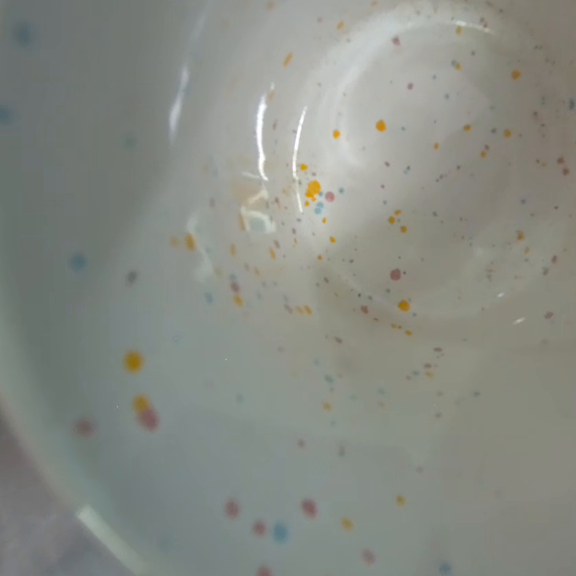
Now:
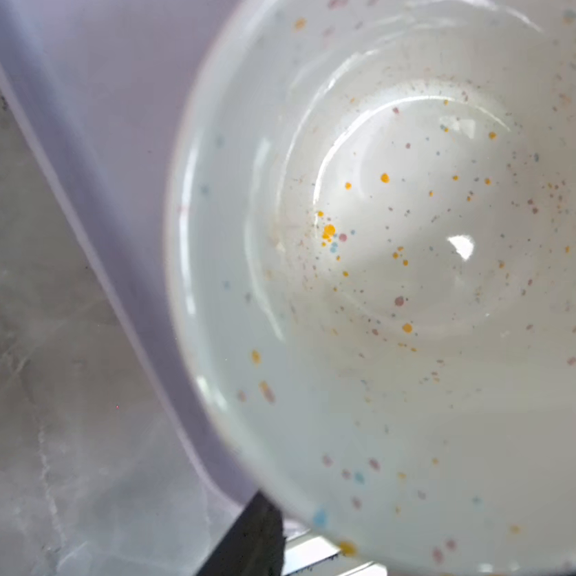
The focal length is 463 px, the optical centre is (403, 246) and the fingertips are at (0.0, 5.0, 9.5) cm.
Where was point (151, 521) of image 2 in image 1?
[93, 562]
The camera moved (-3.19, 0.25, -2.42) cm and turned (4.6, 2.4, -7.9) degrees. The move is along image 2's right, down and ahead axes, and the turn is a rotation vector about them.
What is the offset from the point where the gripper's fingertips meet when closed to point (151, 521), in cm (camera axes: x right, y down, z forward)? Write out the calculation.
Match in image 1: (93, 562)
Lens distortion: small
With the camera's turn undone = (93, 562) rotated by (-4.6, -2.4, 7.9) degrees = (-3, 579)
Disparity in x = -3 − 151 = -154 px
Pixels from centre = -3 − 403 = -406 px
Depth = (focal length × move right − pixels from centre × move ahead) / disparity = (463 × (-3.19) − (-406) × (-2.42)) / (-154) = (-1476.97 − 982.52) / (-154) = -2459.49 / (-154) = 16.0 cm
Right of the camera ≈ -8.7 cm
Down from the camera ≈ 8.9 cm
From the fingertips = (right, down, depth) − fingertips = (-8.7, 8.9, 16.0) − (0.0, 5.0, 9.5) = (-8.7, 3.9, 6.5) cm
Between the fingers? no
